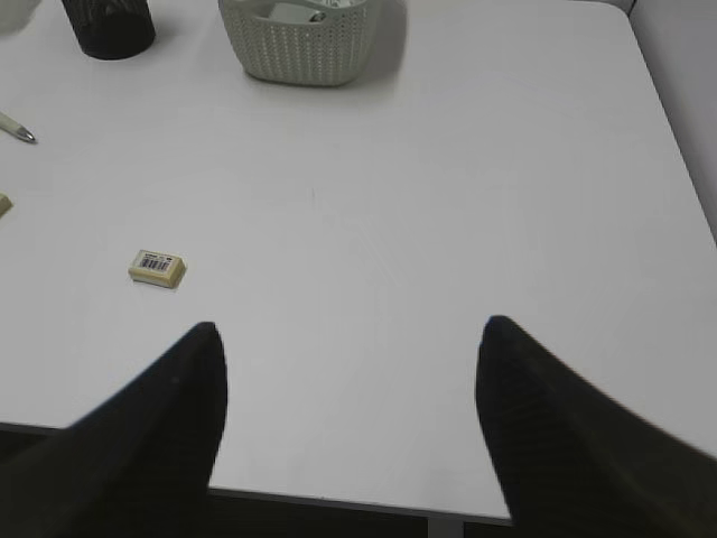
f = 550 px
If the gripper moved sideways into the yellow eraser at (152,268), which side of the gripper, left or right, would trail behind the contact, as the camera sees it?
right
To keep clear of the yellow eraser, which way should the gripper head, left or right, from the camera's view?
right
